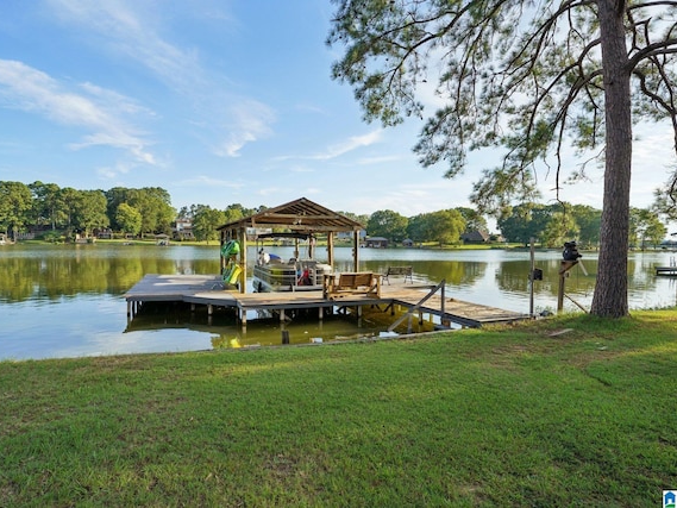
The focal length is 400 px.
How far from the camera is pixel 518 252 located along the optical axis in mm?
68165

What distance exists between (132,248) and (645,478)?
2699 inches

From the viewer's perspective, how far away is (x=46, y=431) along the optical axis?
3.13 meters

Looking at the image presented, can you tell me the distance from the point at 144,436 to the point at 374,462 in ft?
5.95

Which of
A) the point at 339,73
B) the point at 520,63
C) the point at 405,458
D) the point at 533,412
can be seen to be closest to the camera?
the point at 405,458

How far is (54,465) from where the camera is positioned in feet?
8.69

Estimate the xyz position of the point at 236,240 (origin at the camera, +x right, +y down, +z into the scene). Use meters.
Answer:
(-4.01, -0.51, 15.45)

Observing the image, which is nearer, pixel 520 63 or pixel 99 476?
pixel 99 476

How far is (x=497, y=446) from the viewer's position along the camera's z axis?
9.86 feet

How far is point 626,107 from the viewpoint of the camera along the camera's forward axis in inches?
294

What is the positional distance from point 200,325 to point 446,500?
10.7 meters

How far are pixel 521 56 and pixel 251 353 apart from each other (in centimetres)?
930

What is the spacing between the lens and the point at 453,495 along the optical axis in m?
2.43

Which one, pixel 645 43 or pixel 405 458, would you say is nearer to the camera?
pixel 405 458

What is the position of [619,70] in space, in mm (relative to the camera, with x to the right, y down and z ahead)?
(5158, -3368, 7480)

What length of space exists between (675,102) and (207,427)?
11964mm

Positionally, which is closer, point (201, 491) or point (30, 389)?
point (201, 491)

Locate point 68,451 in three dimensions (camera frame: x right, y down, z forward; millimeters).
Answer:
(-1966, 1437, 2838)

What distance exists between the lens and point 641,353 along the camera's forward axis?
5584 mm

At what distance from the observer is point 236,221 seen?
14.3m

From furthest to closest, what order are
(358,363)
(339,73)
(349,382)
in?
(339,73), (358,363), (349,382)

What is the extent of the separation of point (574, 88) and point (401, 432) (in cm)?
869

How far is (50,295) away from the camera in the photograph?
50.8 ft
